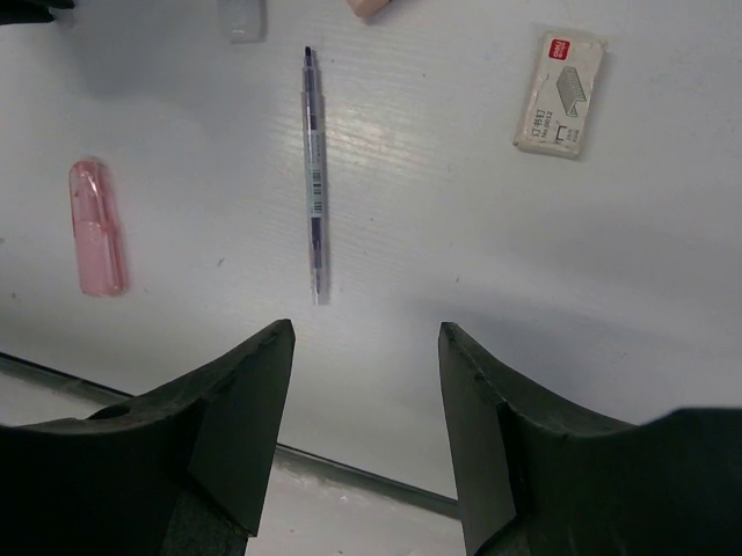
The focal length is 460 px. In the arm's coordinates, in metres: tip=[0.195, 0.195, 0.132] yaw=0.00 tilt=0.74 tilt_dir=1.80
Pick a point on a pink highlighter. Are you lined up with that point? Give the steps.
Pink highlighter: at (101, 265)
Spot straight below the gripper: (414, 277)
Offset right in the image ≈ -0.197 m
Offset up in the image ≈ 0.004 m
Image right, in the arm's axes = (cos(yaw), sin(yaw)) = (cos(0.00), sin(0.00)) = (1.000, 0.000)
Image up, in the arm's axes = (-sin(yaw), cos(yaw)) = (0.000, 1.000)
Move = offset right × image right + offset up × image up = -0.197 × (1.000, 0.000) + 0.004 × (0.000, 1.000) = (-0.197, 0.004) m
New position = tip + move = (0.195, 0.195) + (-0.197, 0.004) = (-0.002, 0.199) m
Distance to move = √((-0.197)² + 0.004²) = 0.197 m
Lined up (within 0.02 m)? 0.197 ≥ 0.02, so no
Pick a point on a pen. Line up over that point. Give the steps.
Pen: at (313, 107)
Spot straight below the gripper: (414, 277)
Offset right in the image ≈ -0.056 m
Offset up in the image ≈ 0.096 m
Image right, in the arm's axes = (cos(yaw), sin(yaw)) = (cos(0.00), sin(0.00)) = (1.000, 0.000)
Image up, in the arm's axes = (-sin(yaw), cos(yaw)) = (0.000, 1.000)
Move = offset right × image right + offset up × image up = -0.056 × (1.000, 0.000) + 0.096 × (0.000, 1.000) = (-0.056, 0.096) m
New position = tip + move = (0.195, 0.195) + (-0.056, 0.096) = (0.139, 0.291) m
Distance to move = √((-0.056)² + 0.096²) = 0.111 m
Lined up to begin with (within 0.02 m)? 0.111 ≥ 0.02, so no
